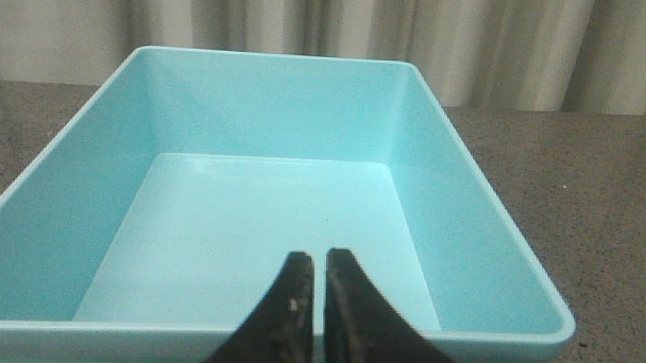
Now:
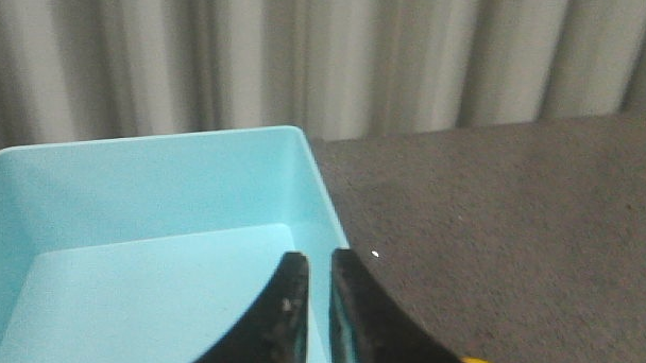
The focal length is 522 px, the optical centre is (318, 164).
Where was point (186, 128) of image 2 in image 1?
hidden
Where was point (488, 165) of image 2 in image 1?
[595, 146]
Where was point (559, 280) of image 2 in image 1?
out of view
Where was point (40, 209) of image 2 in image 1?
[168, 111]
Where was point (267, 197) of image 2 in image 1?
[372, 134]
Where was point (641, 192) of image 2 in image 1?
out of view
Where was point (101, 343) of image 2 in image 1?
[213, 228]
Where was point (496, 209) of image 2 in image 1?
[603, 184]
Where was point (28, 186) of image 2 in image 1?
[161, 86]
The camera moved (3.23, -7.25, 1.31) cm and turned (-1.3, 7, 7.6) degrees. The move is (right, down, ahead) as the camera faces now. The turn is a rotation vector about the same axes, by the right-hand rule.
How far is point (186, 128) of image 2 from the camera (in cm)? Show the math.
Same point in image 1: hidden, so can't triangulate
Depth by eye ~ 63.3 cm
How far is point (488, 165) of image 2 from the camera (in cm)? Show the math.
Same point in image 1: (595, 146)
Lens distortion: small
Without the rotation = (595, 146) rotated by (1.3, -7, -7.6) degrees = (513, 105)
Parallax in y = 105 - 165 = -60 px
Pixels from centre = 105 - 164 = -59 px
Depth = (focal length * move down - pixels from centre * move ahead) / parallax = (522 * (-7.25) - (-59) * 1.31) / (-60) = (-3784.5 - (-77.29)) / (-60) = -3707.21 / (-60) = 61.8 cm
